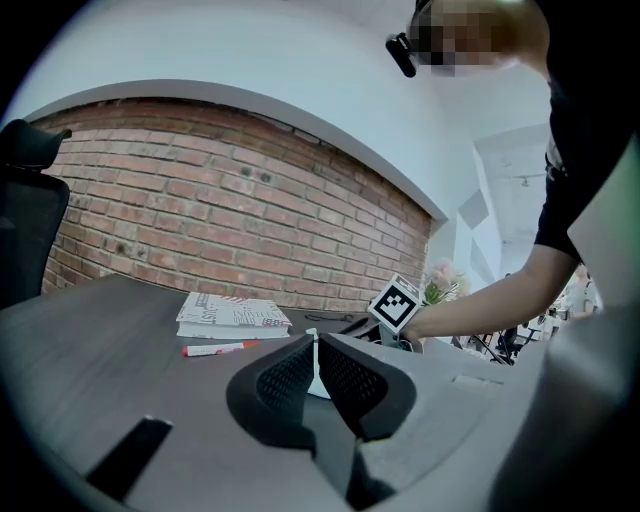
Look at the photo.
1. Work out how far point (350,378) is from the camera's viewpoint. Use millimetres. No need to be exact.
71mm.
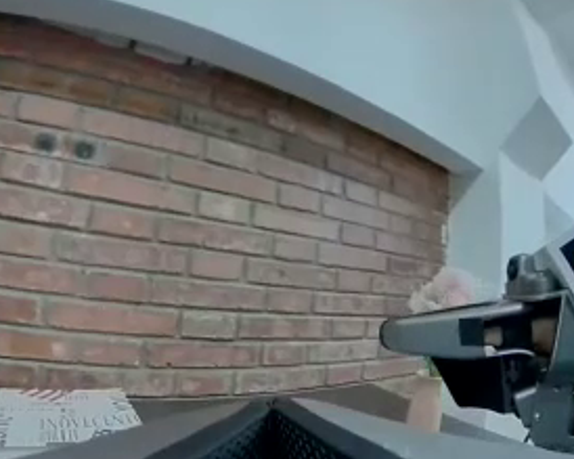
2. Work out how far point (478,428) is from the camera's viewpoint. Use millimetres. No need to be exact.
507mm.
